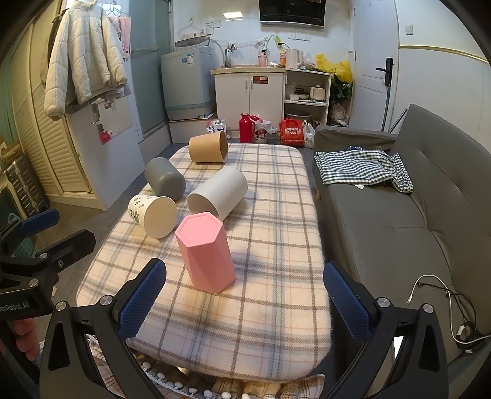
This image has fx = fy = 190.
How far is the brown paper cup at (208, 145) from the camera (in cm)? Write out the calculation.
True size ~ 7.4 cm
Edges: (208, 133), (208, 162)
Size in the image = 162 - 133 = 29 px
Distance from the camera = focal length * true size / size in the image = 190 * 7.4 / 29 = 48.5 cm
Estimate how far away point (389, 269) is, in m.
0.433
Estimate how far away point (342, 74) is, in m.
1.430
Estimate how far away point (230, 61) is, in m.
1.759
